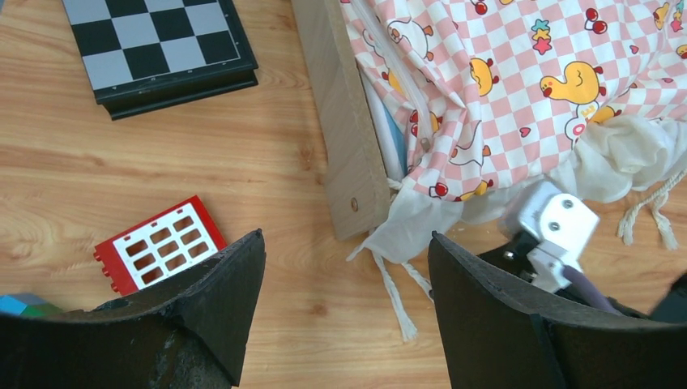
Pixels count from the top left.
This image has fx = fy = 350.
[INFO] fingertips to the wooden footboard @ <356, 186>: 14.6 centimeters
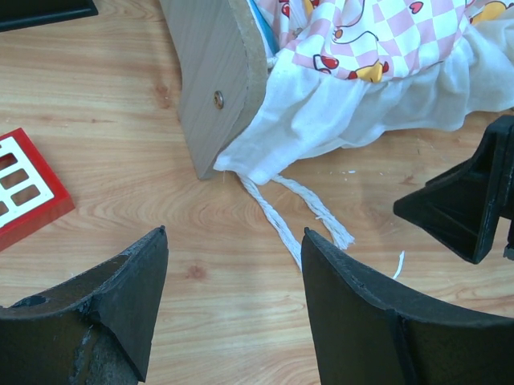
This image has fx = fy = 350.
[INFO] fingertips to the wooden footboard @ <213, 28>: 14.1 centimeters
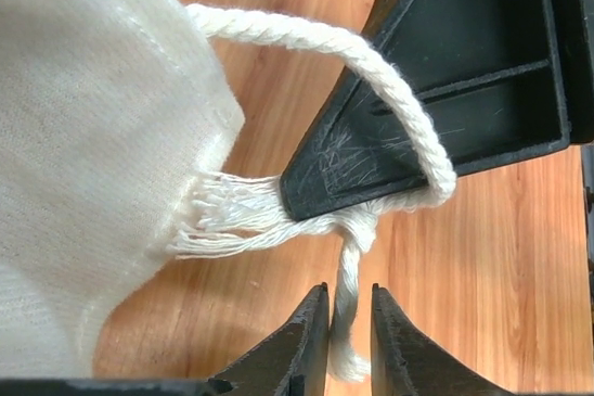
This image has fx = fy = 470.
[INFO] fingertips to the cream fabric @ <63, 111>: 9.4 centimeters
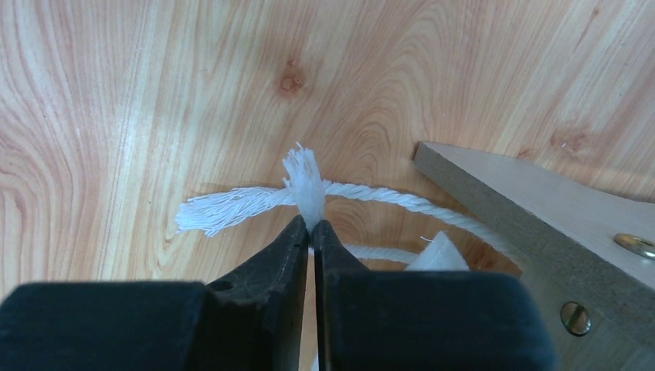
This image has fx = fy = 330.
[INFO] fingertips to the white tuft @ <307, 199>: 1.3 centimeters
